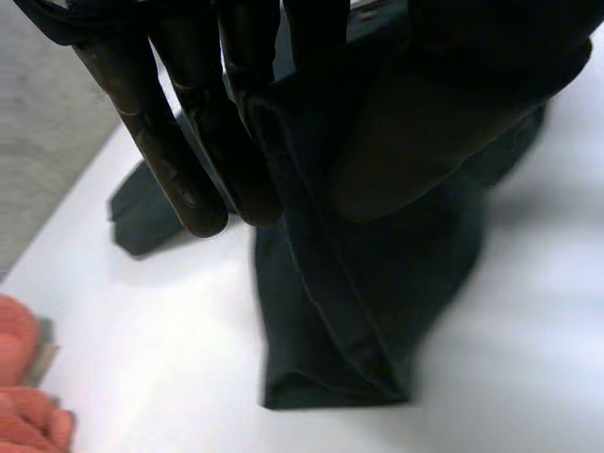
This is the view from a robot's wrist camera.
Tell me how far into the scene the spot at pixel (549, 372) sits, measured from the camera. Roughly is fine.
It's roughly 18cm from the lens.

From the spot at pixel (465, 351), how far is the spot at pixel (549, 372)? Roughly is fine.
That's roughly 4cm.

Compute the depth of the spot at pixel (293, 425) in camera coordinates. Roughly is fine.
The depth is 23cm.

How far does the camera sit from the spot at pixel (465, 351)? Roughly is fine.
It's 20cm away.

How far does the camera sit from the spot at pixel (588, 93)? Roughly is fine.
Its depth is about 24cm.

how about the spot at pixel (489, 394), is it farther than 9.6cm from the camera
(yes/no)
Yes.

